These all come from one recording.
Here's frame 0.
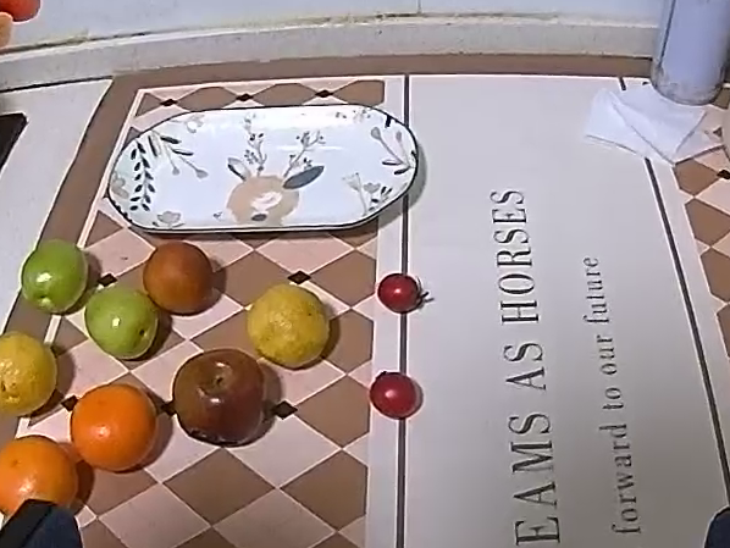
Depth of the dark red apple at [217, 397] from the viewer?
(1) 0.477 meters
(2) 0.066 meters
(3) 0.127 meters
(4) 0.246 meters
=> (1)
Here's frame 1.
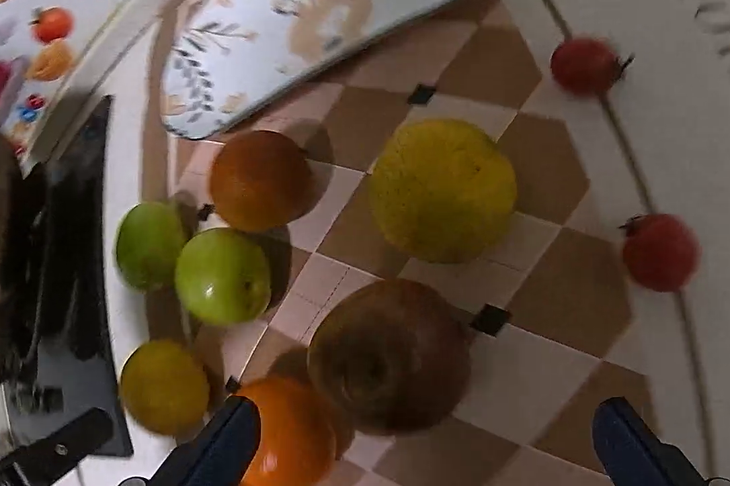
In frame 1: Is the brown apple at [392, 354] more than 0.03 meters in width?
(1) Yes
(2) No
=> (1)
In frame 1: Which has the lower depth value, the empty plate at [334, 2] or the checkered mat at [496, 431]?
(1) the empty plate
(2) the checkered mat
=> (2)
